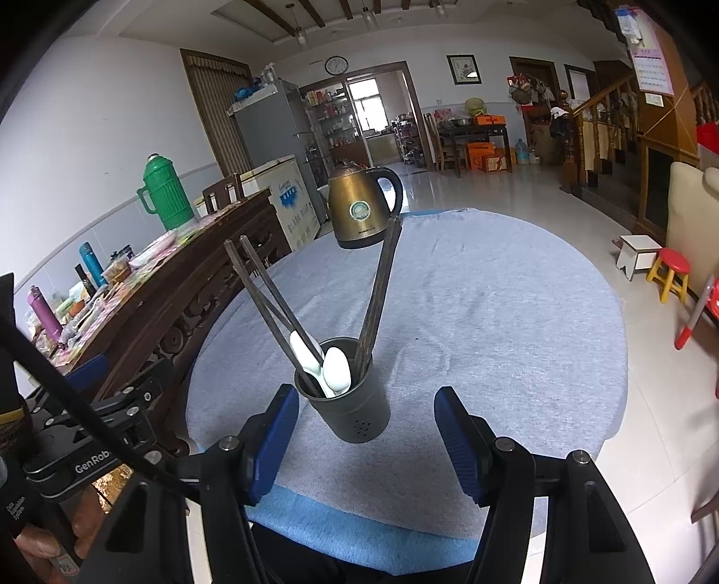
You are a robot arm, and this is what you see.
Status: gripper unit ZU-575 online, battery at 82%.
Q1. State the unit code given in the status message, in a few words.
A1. Unit ZU-575

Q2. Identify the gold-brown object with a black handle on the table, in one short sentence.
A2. It is a kettle.

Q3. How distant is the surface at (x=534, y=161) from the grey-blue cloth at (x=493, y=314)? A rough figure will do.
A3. 478 centimetres.

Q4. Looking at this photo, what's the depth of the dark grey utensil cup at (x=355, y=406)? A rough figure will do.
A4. 25 centimetres.

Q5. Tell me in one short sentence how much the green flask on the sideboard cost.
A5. I can't tell from the photo how much the green flask cost.

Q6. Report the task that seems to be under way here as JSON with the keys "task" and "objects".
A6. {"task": "handling or arranging utensils in a holder on a table", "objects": ["utensil holder", "chopsticks", "white spoons"]}

